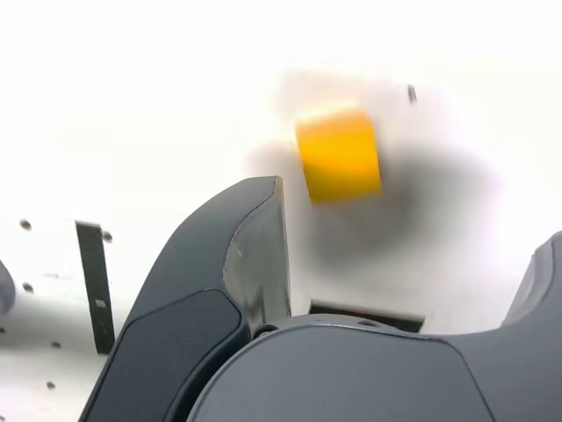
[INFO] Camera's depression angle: 62°
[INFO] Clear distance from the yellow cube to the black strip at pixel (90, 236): 16.5 centimetres
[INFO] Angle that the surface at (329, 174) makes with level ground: 4°
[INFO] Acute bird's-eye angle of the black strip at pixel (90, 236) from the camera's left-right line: 82°
